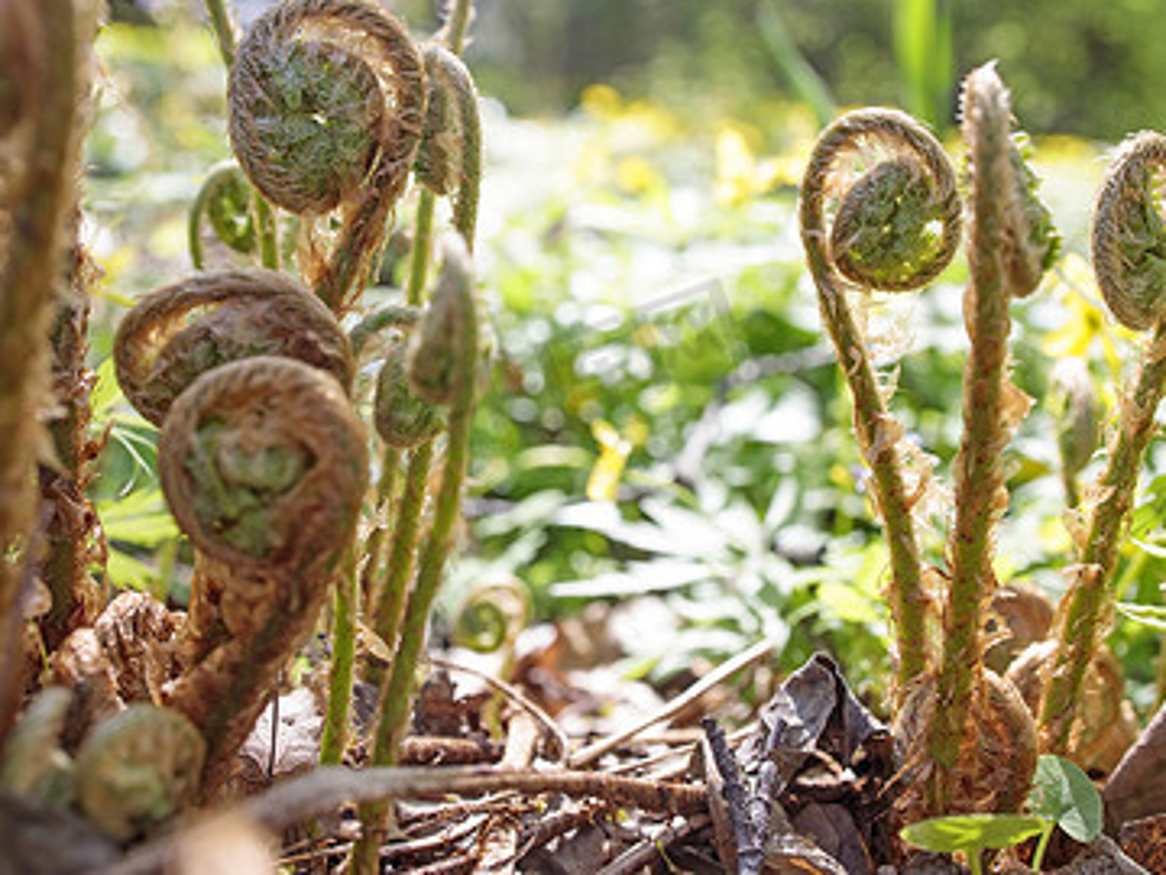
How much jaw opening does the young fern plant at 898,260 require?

About 39 mm, judging by the image.

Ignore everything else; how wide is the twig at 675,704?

3 mm wide.

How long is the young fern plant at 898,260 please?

Around 164 mm long.

